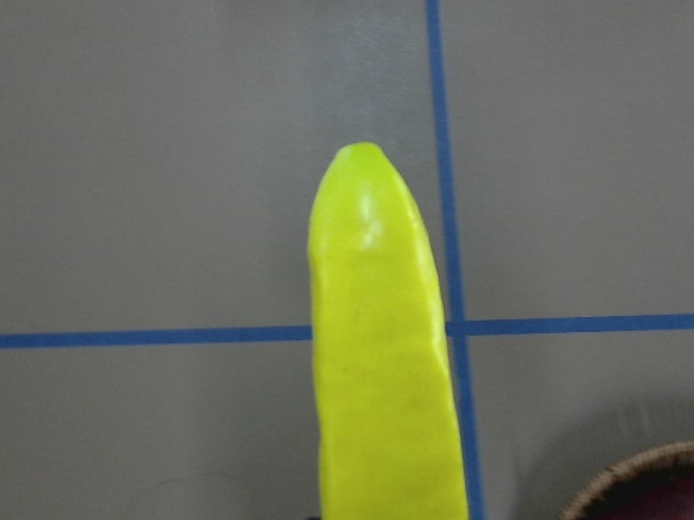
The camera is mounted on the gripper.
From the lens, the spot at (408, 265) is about 6 inches away.
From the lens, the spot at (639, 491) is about 12 inches away.
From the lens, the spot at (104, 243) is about 15 inches away.
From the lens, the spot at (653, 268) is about 14 inches away.
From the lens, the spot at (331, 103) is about 16 inches away.
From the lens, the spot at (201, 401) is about 14 inches away.
